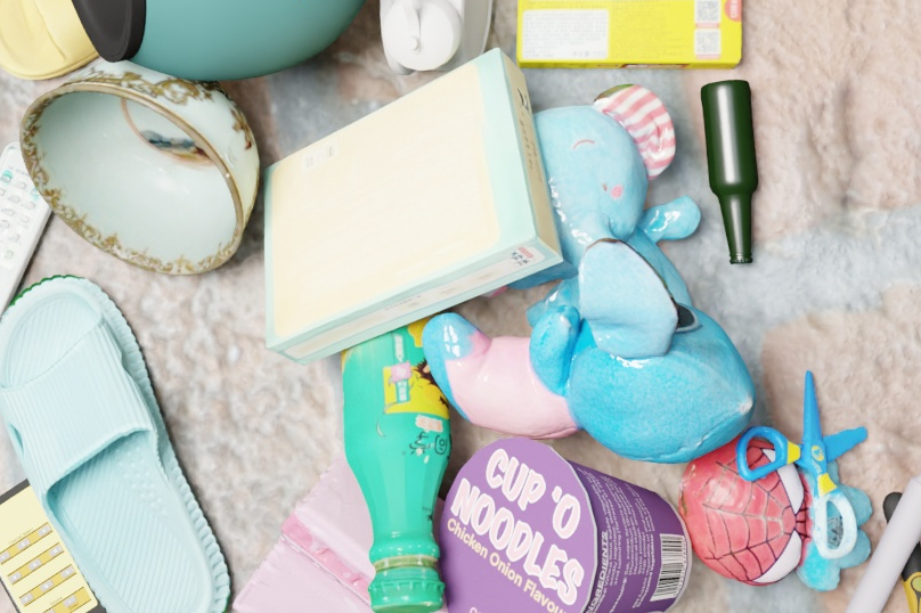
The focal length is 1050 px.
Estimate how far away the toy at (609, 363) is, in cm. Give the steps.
Endpoints: (426, 359), (742, 359)
Physical size ≈ 18.8 cm
Size in pixels = 742 - 426 = 316 px
Depth = focal length * physical size / size in pixels = 1050 * 18.8 / 316 = 62.5 cm
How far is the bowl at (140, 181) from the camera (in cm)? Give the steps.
Endpoints: (25, 167), (261, 167)
Physical size ≈ 16.0 cm
Size in pixels = 261 - 25 = 236 px
Depth = focal length * physical size / size in pixels = 1050 * 16.0 / 236 = 71.2 cm
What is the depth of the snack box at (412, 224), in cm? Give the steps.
Endpoints: (265, 266), (541, 156)
Physical size ≈ 18.8 cm
Size in pixels = sqrt((541 - 265)^2 + (266 - 156)^2) = 297 px
Depth = focal length * physical size / size in pixels = 1050 * 18.8 / 297 = 66.5 cm
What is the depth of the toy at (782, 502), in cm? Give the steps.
Endpoints: (677, 510), (870, 510)
Physical size ≈ 12.4 cm
Size in pixels = 870 - 677 = 193 px
Depth = focal length * physical size / size in pixels = 1050 * 12.4 / 193 = 67.5 cm
